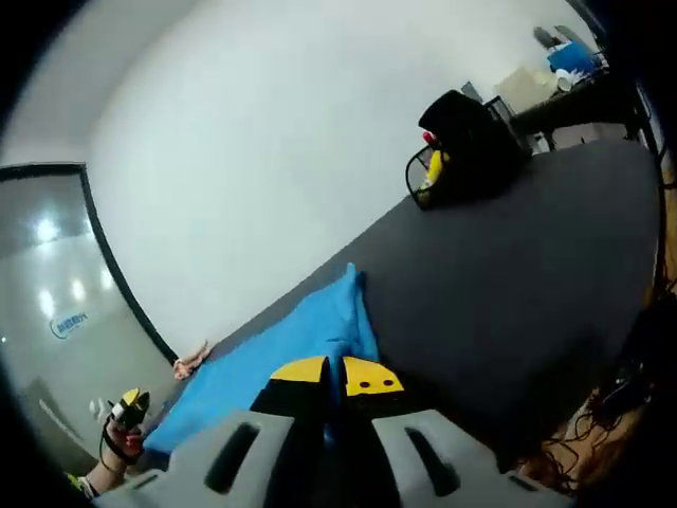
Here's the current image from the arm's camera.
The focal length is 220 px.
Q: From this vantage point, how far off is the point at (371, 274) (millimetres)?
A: 315 millimetres from the camera.
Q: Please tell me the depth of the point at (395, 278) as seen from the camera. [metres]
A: Roughly 0.247 metres.
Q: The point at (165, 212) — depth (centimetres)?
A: 72.9 centimetres from the camera.
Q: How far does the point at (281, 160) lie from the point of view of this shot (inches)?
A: Estimated at 26.9 inches.
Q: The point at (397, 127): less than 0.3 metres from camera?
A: No.
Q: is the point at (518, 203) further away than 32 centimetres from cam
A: No.
